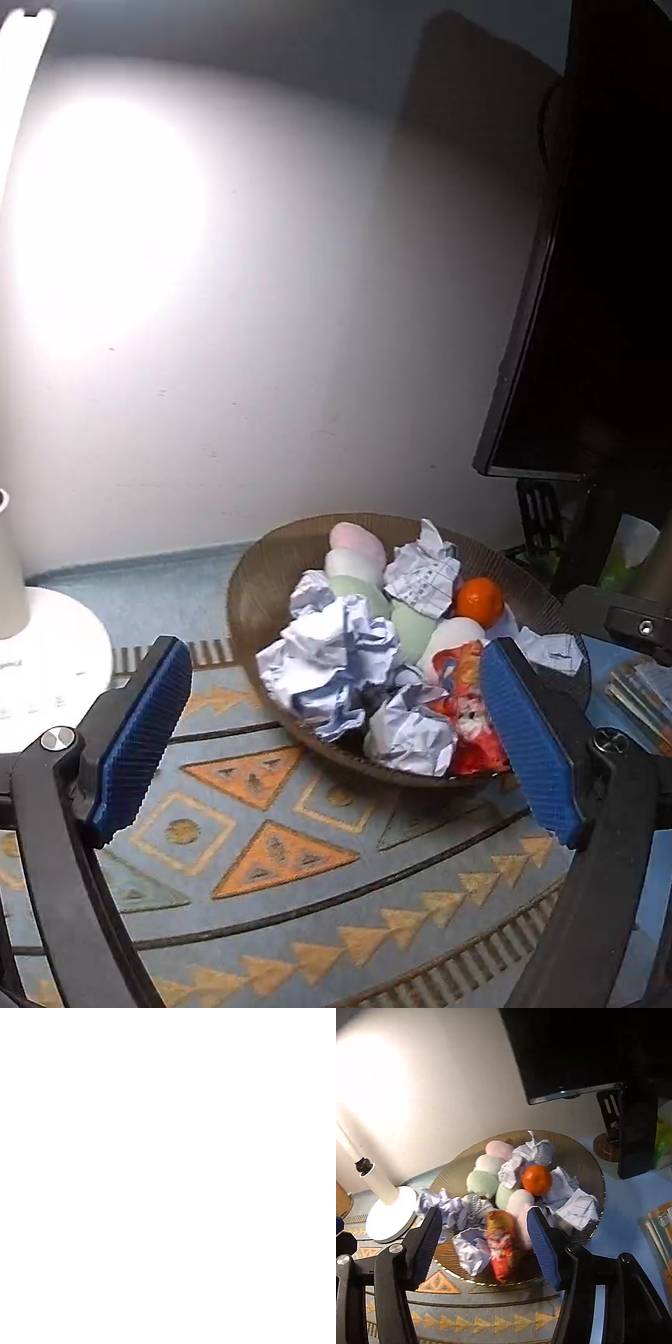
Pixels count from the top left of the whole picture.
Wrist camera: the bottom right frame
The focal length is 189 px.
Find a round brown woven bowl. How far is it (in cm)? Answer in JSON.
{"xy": [579, 1153], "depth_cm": 26.3}
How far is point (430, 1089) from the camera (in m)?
0.325
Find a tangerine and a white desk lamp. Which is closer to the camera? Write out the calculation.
Tangerine: pixel (536, 1179), depth ≈ 22.4 cm
White desk lamp: pixel (389, 1216), depth ≈ 38.4 cm
Comparison: 22.4 < 38.4
Closer to the camera: tangerine
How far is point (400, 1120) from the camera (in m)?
0.364
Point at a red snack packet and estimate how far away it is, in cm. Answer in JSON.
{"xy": [502, 1249], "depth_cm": 19.1}
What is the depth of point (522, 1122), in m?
0.365
